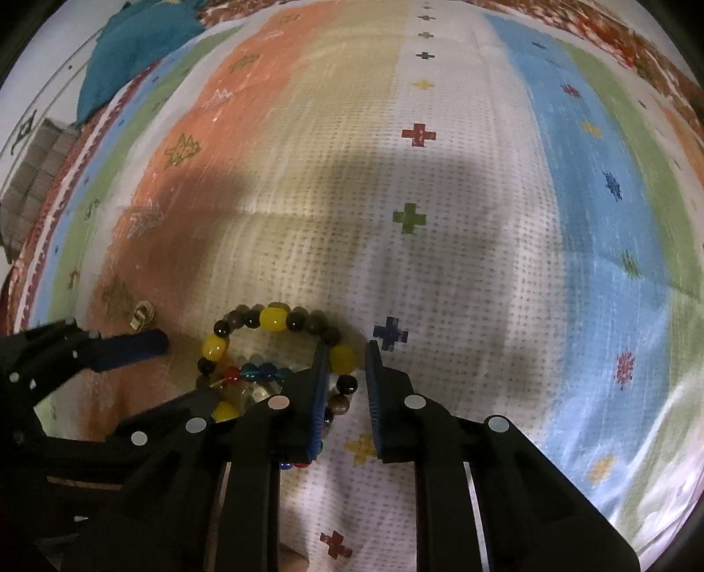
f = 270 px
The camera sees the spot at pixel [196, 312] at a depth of 5.2 inches.
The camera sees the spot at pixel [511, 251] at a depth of 4.4 inches.
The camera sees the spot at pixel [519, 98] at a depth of 5.3 inches.
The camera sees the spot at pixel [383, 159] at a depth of 5.4 inches.
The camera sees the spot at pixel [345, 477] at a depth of 3.9 inches.
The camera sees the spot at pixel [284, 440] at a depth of 2.5 inches.
